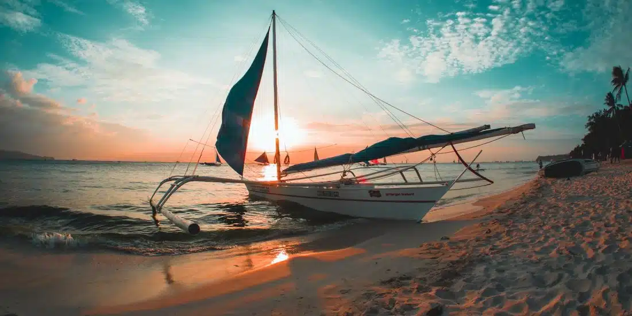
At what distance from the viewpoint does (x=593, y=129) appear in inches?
2138

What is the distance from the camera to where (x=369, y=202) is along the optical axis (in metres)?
10.8

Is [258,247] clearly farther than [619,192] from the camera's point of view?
No

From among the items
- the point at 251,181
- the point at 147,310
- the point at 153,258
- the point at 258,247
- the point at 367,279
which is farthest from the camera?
the point at 251,181

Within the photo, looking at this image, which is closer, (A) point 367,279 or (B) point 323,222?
(A) point 367,279

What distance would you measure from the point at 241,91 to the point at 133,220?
7.21m

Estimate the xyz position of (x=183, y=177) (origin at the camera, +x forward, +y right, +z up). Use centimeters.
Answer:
(1299, -630, -94)

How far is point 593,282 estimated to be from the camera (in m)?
3.55

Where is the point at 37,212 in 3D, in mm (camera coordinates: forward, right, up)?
(12172, -12415, -2422)

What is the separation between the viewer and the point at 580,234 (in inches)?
228

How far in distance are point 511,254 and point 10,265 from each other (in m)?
10.3

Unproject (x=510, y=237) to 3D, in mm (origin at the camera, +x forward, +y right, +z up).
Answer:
(6250, 4454, -1809)

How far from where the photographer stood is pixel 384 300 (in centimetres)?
363

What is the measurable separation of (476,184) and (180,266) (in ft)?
108

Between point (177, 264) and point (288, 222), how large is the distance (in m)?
5.40

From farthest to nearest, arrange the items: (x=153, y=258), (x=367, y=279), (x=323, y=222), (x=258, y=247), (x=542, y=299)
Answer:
(x=323, y=222) > (x=258, y=247) > (x=153, y=258) > (x=367, y=279) > (x=542, y=299)

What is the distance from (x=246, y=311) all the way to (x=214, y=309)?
1.62ft

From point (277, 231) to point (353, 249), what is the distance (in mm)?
3691

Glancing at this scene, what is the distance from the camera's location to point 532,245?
534 centimetres

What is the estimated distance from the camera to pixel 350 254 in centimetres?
652

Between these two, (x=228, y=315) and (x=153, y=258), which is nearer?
(x=228, y=315)

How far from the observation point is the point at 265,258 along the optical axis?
21.7 ft

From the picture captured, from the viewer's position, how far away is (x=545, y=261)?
14.6 feet
